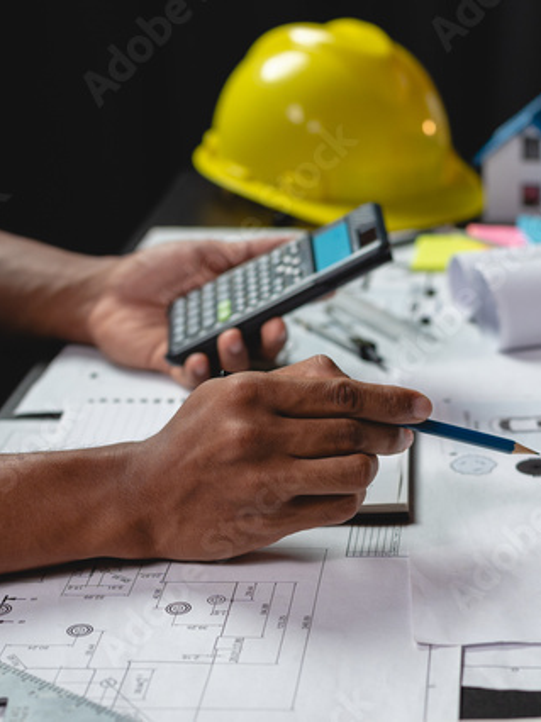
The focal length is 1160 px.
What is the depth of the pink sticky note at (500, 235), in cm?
135.5
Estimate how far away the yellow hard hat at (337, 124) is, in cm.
141.9
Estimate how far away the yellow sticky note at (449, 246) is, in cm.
132.5
